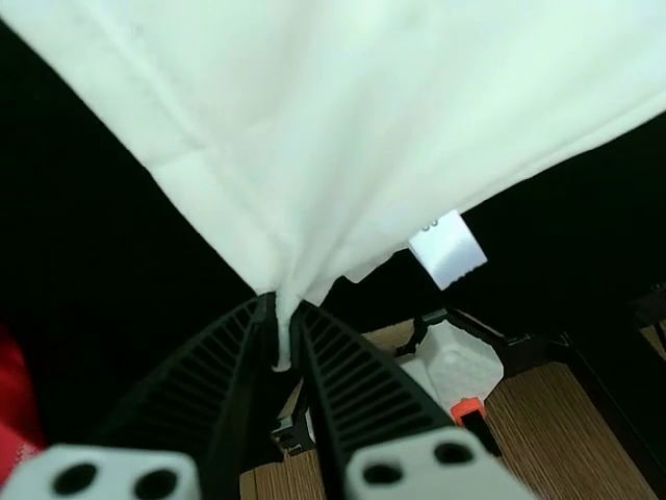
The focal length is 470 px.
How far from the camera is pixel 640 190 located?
0.200 meters

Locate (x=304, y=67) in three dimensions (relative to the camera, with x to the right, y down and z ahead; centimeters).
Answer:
(-0.7, -5.0, 13.1)

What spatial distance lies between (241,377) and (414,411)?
38mm

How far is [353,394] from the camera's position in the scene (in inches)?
3.69

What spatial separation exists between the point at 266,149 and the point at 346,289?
0.082m

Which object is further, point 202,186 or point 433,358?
point 433,358

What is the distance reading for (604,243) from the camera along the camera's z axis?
21.8 centimetres

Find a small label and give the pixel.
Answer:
(449, 247)

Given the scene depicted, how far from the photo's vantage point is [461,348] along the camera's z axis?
0.211 meters

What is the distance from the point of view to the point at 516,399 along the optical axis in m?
0.382

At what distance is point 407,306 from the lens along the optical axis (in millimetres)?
218

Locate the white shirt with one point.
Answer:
(343,136)

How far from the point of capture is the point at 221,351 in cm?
10.6

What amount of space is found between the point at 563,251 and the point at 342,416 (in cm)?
16.7

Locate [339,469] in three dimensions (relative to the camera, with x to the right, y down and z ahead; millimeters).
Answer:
(1, 36, 78)

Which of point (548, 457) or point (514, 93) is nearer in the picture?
point (514, 93)

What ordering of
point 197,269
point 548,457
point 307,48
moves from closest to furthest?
point 307,48, point 197,269, point 548,457

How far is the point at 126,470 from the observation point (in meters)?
0.072

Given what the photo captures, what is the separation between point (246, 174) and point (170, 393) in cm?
7.5
